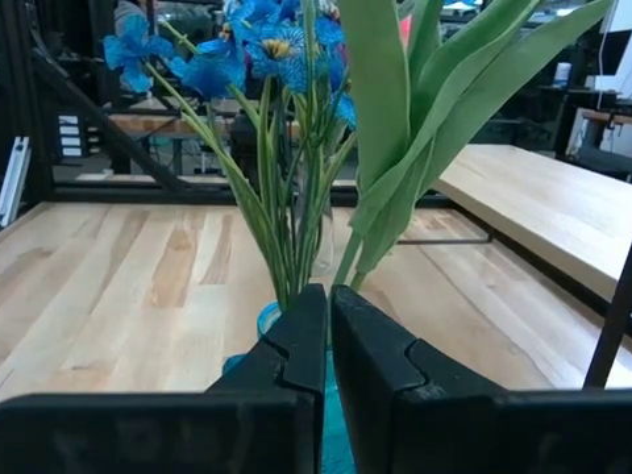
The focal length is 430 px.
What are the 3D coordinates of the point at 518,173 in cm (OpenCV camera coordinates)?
(20.7, -6.6, 44.5)

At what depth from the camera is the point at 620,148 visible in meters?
3.569

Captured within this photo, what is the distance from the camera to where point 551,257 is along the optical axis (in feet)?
0.861

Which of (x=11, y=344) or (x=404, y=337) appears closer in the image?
(x=404, y=337)

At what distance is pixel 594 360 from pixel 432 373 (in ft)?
0.703

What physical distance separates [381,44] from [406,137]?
0.087 ft

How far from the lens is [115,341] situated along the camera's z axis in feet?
1.219

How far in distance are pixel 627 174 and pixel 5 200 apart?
148.43 inches

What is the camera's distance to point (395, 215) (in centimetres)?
14.0

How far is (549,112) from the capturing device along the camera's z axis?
12.404 ft

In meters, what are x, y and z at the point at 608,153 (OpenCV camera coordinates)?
(2.333, -0.667, 3.480)

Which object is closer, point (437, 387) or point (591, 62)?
point (437, 387)

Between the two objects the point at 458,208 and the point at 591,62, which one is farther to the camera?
the point at 591,62

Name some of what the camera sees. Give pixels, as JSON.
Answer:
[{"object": "teal vase", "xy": [269, 319]}]

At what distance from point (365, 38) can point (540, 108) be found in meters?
4.344

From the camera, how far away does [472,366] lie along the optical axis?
381 millimetres

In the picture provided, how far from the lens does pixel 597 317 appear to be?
475 millimetres

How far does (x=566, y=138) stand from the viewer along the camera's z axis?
146.61 inches
